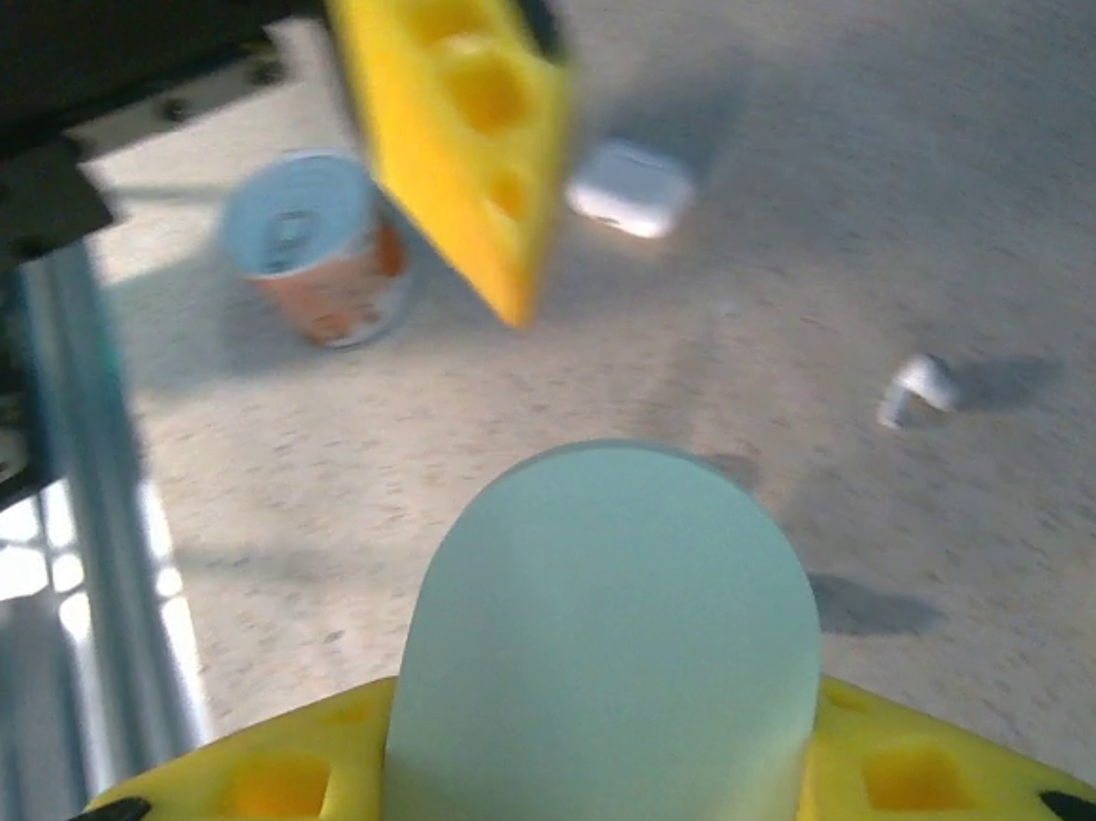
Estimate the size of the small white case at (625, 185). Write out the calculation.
Actual span ~ 5.6 cm
Edges: (580, 168), (684, 209)
Apparent span = sqrt((684 - 580)**2 + (209 - 168)**2) = 112 px
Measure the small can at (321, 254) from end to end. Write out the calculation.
Actual span ~ 9.3 cm
Edges: (269, 167), (372, 339)
Apparent span = sqrt((372 - 269)**2 + (339 - 167)**2) = 200 px
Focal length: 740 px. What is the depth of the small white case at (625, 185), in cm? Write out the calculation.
Depth = focal length * actual span / apparent span = 740 * 5.6 / 112 = 37.0 cm
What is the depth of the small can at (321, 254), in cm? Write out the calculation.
Depth = focal length * actual span / apparent span = 740 * 9.3 / 200 = 34.4 cm
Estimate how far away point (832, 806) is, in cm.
6.1
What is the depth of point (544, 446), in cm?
32.8
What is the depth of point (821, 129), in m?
0.371
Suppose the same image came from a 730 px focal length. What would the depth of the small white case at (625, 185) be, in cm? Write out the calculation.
Depth = focal length * actual span / apparent span = 730 * 5.6 / 112 = 36.5 cm
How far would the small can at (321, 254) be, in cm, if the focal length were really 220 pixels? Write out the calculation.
Depth = focal length * actual span / apparent span = 220 * 9.3 / 200 = 10.2 cm
